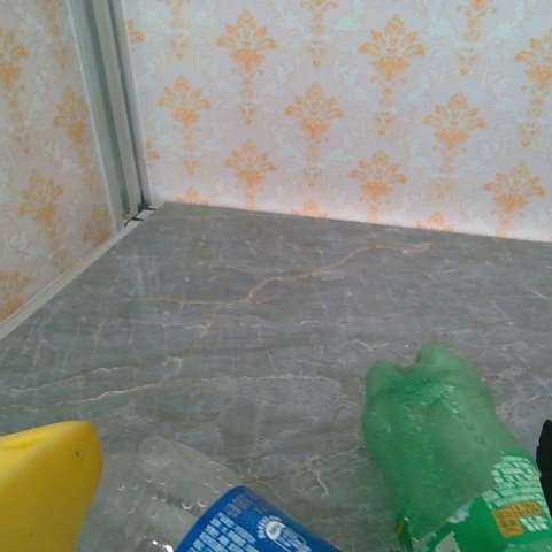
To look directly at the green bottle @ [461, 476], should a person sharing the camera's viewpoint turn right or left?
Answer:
right
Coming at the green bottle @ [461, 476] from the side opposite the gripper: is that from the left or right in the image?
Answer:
right
